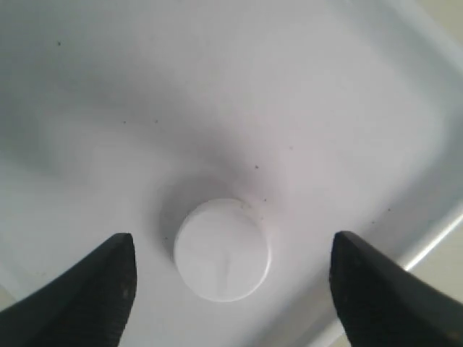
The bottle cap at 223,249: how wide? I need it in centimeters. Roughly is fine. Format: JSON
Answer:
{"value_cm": 4}
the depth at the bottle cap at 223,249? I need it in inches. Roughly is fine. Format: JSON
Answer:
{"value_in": 6}
